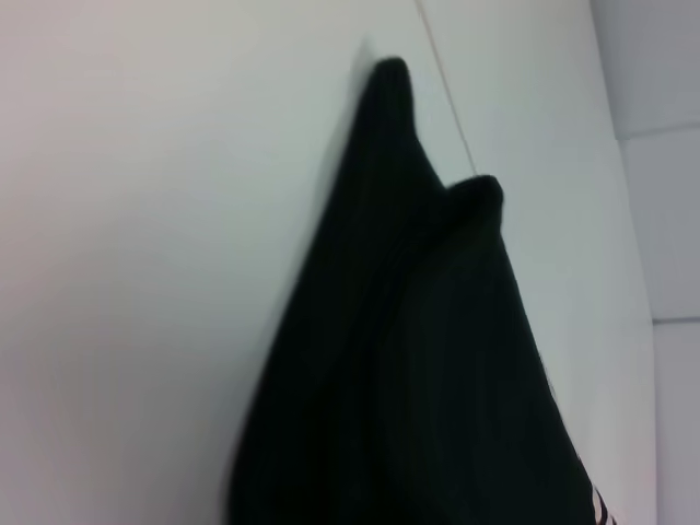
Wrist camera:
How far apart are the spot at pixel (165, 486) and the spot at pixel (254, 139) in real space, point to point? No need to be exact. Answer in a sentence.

From the spot at pixel (165, 486) to the spot at pixel (254, 139) it is 9 cm.

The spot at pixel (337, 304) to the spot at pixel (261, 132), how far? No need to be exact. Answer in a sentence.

A string stretched from the spot at pixel (337, 304) to the spot at pixel (261, 132) would measure 6 cm.

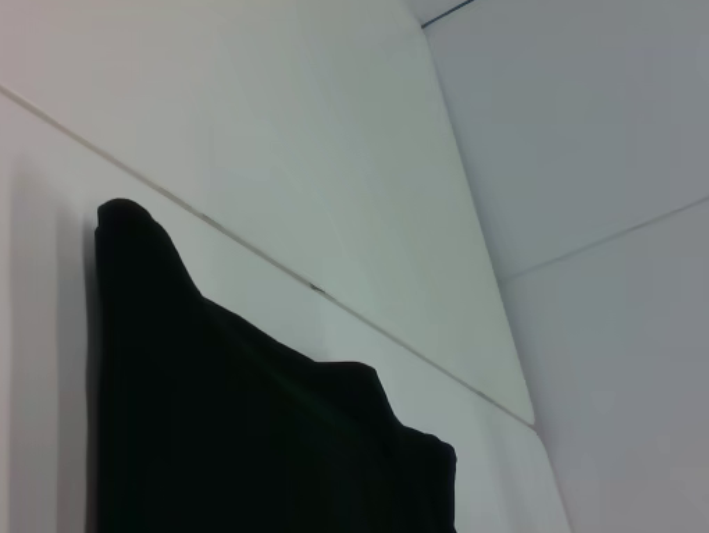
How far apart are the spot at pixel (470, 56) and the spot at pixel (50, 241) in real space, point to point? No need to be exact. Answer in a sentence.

From the spot at pixel (470, 56) to the spot at pixel (50, 241) it is 86 cm.

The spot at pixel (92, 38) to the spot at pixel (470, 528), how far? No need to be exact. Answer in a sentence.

A string stretched from the spot at pixel (92, 38) to the spot at pixel (470, 528) would measure 42 cm.

